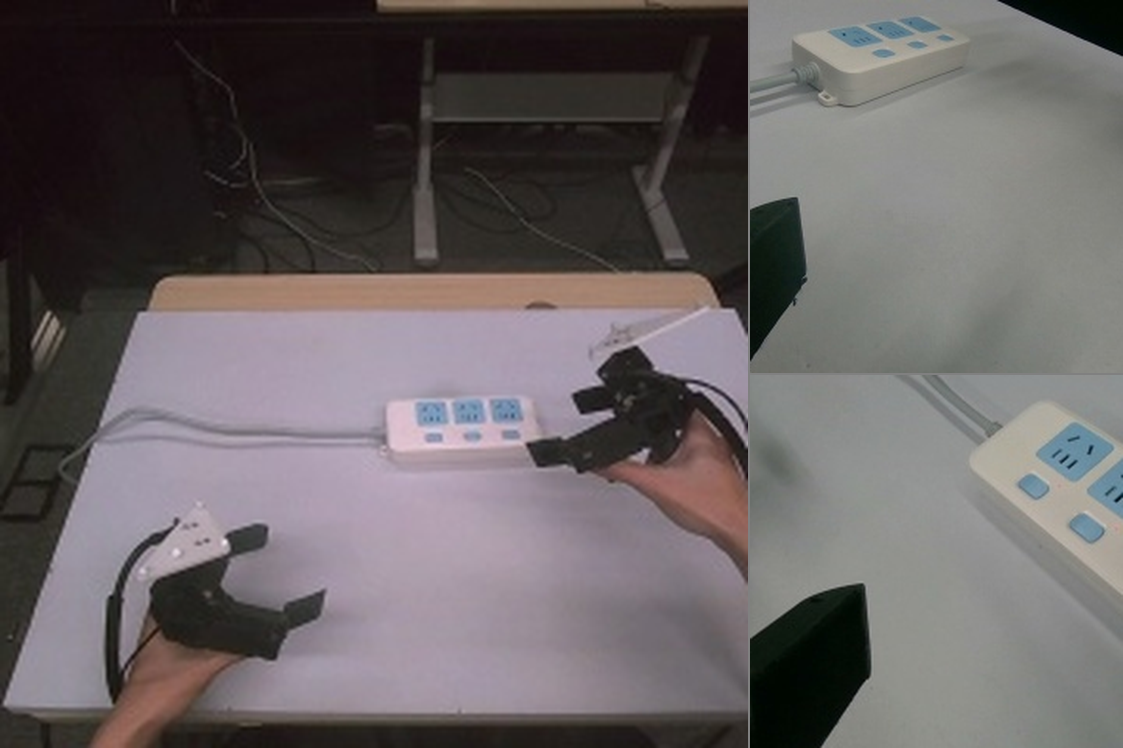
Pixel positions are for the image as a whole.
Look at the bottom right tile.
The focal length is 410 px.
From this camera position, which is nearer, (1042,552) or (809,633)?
(809,633)

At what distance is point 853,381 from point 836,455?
0.085 metres

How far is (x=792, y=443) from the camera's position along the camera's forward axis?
0.368m

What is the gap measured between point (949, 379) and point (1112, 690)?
10.69 inches

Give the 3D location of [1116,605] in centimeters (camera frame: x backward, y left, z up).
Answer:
(-19.7, -9.1, -2.2)

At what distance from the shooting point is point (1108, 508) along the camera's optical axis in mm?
203

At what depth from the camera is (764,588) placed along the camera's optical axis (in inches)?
11.95

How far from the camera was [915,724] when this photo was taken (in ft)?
0.721

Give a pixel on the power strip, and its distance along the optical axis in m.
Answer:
(1118, 516), 0.199 m

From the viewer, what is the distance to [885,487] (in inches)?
12.11

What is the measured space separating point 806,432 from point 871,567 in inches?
6.20

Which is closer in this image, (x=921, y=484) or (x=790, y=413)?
(x=921, y=484)

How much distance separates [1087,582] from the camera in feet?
0.696

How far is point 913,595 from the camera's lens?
0.842 feet

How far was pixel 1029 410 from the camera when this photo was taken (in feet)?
0.839

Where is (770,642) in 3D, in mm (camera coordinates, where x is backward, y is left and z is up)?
(-73, 26, -13)

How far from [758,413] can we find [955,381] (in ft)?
0.605

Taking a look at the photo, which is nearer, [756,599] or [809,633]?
[809,633]
